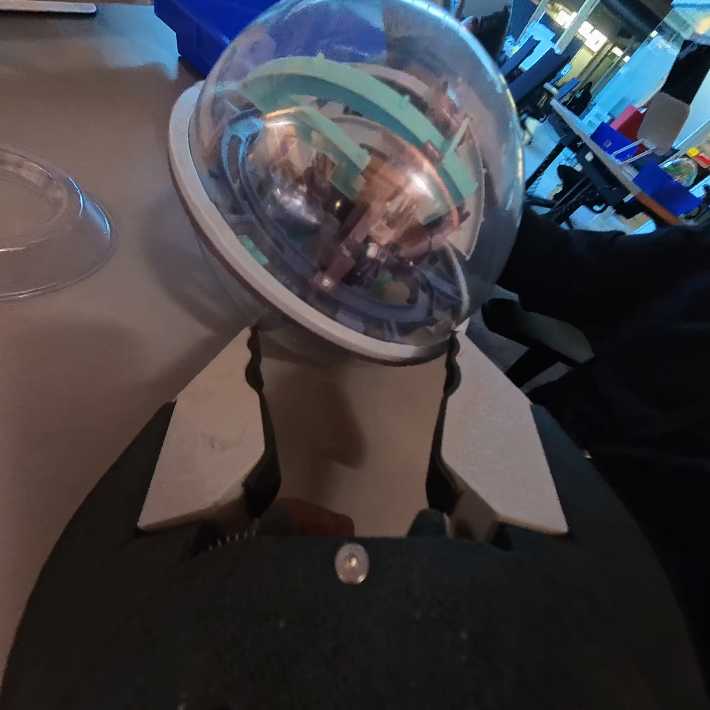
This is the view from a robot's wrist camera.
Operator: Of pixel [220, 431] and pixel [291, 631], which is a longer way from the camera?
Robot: pixel [220, 431]
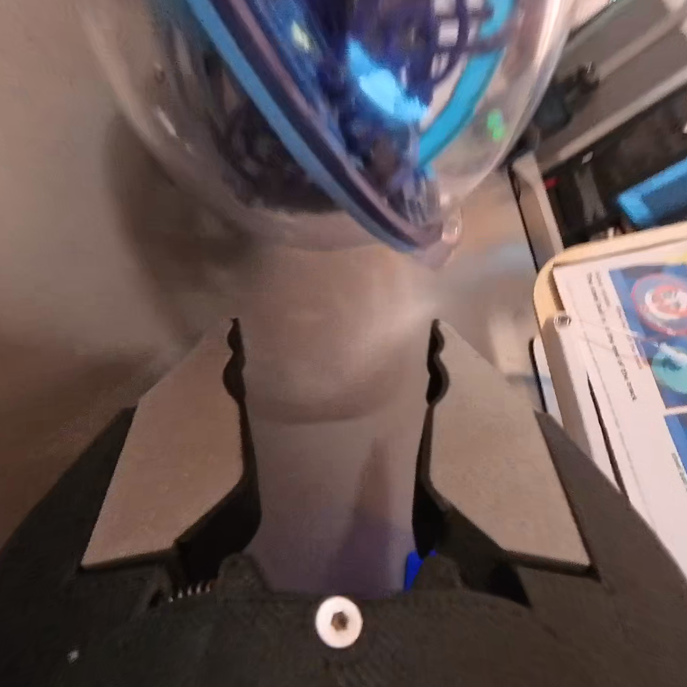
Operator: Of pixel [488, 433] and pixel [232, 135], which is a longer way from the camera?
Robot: pixel [232, 135]
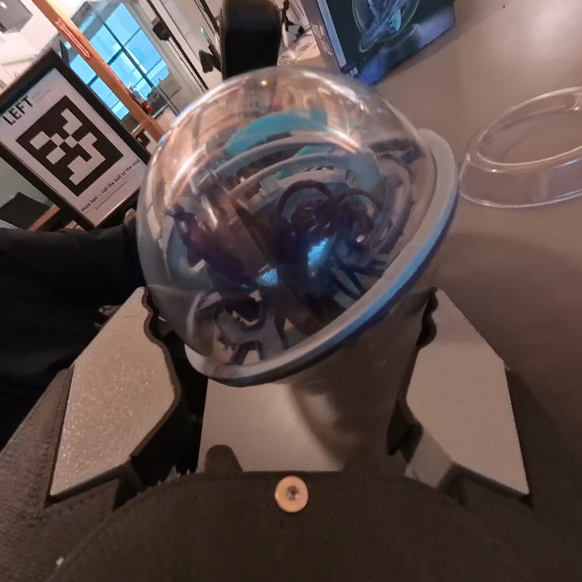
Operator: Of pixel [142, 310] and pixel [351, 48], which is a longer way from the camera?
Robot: pixel [351, 48]
